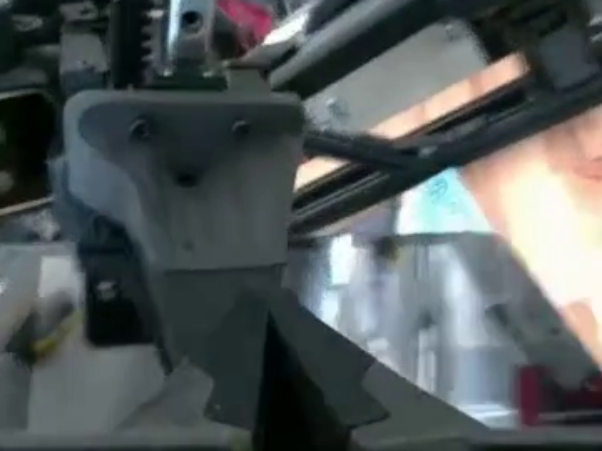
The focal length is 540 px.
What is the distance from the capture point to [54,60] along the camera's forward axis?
142 millimetres

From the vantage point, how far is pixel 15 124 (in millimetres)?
143

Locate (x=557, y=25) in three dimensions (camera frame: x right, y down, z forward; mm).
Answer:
(179, -142, 418)

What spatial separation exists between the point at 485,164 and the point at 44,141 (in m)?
0.358

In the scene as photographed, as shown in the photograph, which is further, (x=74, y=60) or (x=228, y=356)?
(x=74, y=60)

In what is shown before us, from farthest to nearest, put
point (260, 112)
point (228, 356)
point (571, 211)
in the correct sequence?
point (571, 211)
point (260, 112)
point (228, 356)

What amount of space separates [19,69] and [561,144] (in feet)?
1.198

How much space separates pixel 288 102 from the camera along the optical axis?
4.98 inches

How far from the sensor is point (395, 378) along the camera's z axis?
73 millimetres

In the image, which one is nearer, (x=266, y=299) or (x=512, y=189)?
(x=266, y=299)

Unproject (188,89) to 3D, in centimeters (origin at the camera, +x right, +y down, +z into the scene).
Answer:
(-2.6, -3.2, 12.5)

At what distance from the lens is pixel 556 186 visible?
0.371 m

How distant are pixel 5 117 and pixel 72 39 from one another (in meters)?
0.029

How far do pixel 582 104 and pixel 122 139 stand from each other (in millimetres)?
386

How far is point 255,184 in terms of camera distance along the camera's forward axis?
122mm

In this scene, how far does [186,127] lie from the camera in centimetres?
12.1

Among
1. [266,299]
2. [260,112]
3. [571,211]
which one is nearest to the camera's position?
[266,299]

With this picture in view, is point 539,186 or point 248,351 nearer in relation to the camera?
point 248,351

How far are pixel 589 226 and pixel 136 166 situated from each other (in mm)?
286

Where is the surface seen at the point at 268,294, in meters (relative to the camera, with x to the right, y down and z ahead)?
(-0.006, 0.013, 0.101)

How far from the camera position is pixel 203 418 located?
58 millimetres

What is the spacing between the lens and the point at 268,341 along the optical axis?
88mm

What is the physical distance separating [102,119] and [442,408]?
90mm
